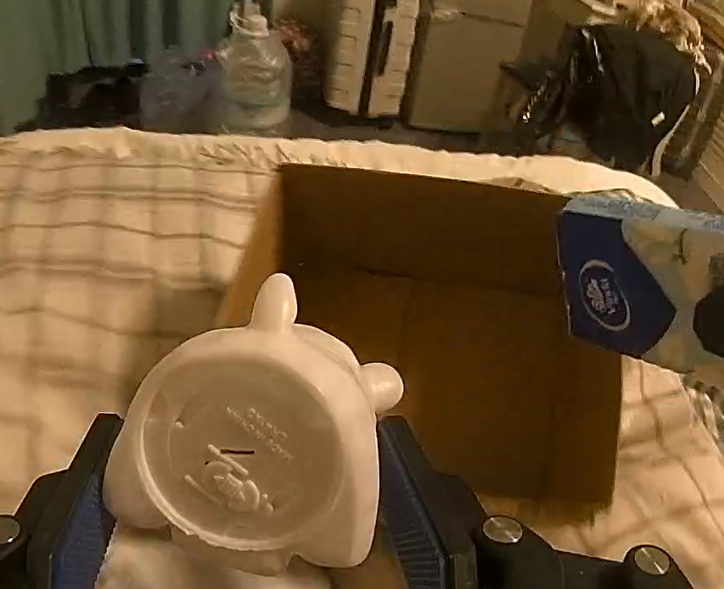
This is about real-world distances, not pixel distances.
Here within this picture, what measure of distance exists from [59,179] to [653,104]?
1383 mm

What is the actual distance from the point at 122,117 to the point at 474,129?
54.08 inches

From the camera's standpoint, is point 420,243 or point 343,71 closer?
point 420,243

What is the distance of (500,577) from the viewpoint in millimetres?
73

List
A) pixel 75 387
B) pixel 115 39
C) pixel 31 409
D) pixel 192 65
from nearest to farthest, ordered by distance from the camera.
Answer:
pixel 31 409
pixel 75 387
pixel 192 65
pixel 115 39

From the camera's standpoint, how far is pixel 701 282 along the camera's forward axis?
137mm

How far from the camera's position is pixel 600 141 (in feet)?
4.440

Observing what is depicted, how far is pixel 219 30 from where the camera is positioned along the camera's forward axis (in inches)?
80.55

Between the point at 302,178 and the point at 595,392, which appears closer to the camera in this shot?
the point at 595,392

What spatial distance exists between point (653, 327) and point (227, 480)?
14.1 cm

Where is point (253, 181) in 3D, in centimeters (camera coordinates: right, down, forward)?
(-10.4, -11.0, 50.8)

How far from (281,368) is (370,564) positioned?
265 millimetres

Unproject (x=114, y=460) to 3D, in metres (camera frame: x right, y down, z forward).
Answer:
(-0.045, 0.031, 0.088)

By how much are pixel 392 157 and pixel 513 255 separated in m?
0.394

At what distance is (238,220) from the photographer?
1.515 feet

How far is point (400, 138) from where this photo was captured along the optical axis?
6.566ft

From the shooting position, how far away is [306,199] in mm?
357

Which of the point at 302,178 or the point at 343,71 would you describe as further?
the point at 343,71

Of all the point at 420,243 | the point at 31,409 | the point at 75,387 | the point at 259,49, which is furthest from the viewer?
the point at 259,49

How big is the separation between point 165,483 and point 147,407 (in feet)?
0.049

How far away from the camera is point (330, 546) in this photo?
0.092 m

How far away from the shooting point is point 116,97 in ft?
6.043

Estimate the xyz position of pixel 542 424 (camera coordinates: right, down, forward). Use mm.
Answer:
(126, 87, 349)
